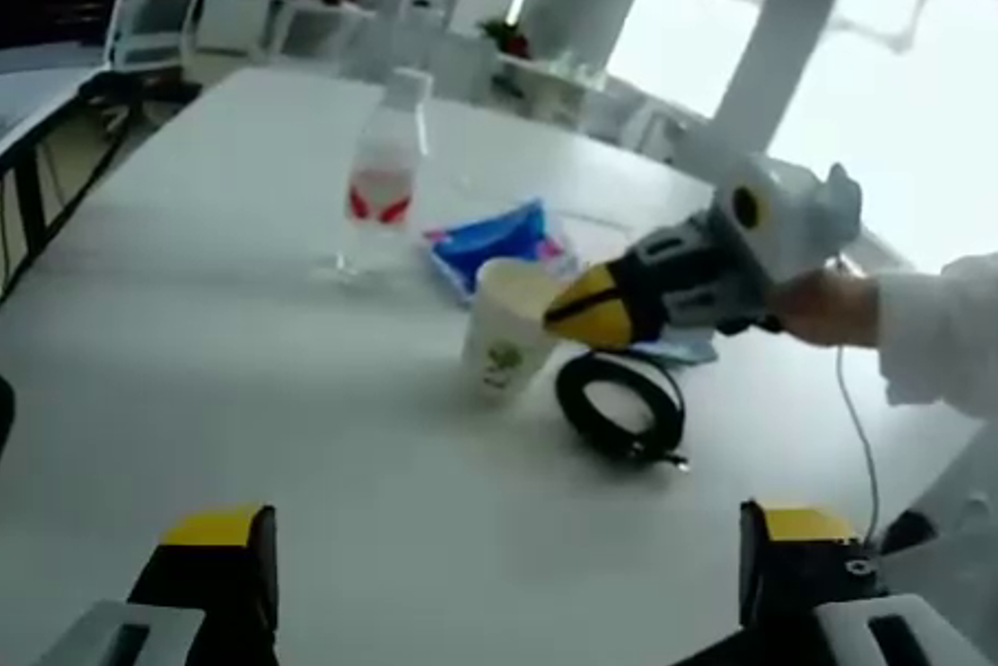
Input: How far does the cup extend at its longest?
Output: ~9.6 cm
Input: Could you tell me whether the cup would fit into a gap 3 cm wide? Answer yes or no.
Output: no
Input: Along the viewing direction, how far away is the cup?
Output: ~29.5 cm
